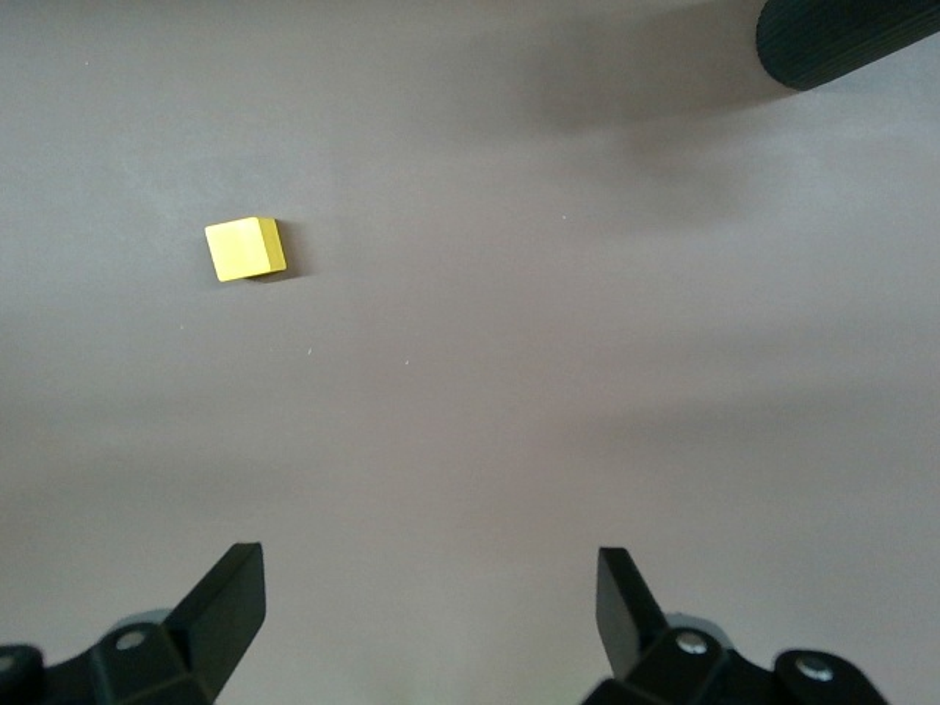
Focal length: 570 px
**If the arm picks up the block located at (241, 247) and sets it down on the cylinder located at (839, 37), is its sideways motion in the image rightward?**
yes

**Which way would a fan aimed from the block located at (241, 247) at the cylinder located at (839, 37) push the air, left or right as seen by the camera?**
right

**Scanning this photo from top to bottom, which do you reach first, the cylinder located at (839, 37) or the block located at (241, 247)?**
the cylinder

